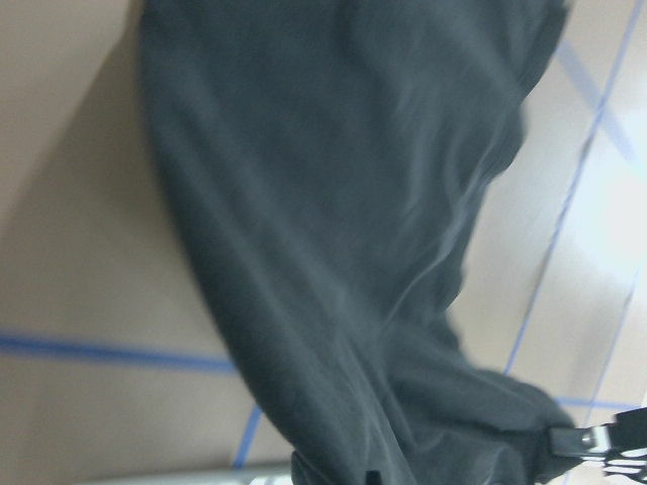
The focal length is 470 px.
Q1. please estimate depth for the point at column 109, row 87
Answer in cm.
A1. The estimated depth of the point at column 109, row 87 from the camera is 24.9 cm.

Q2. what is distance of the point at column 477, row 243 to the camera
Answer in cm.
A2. The point at column 477, row 243 appears at a camera distance of 51.4 cm.

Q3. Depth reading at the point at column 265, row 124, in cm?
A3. The depth of the point at column 265, row 124 is 30.7 cm.

